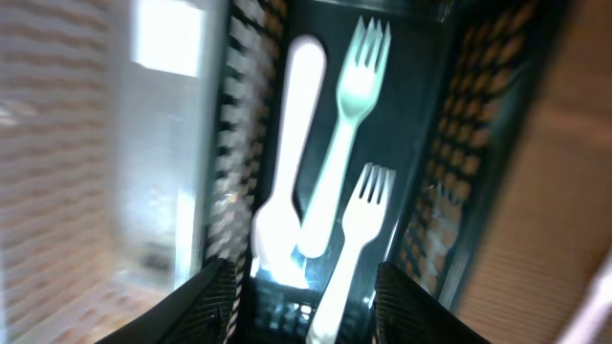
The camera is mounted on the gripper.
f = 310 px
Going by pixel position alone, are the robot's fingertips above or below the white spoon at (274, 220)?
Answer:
Below.
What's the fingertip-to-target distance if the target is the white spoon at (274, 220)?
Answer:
5.0 in.
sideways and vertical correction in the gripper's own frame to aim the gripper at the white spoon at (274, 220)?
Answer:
Left 0.8 in / down 2.1 in.
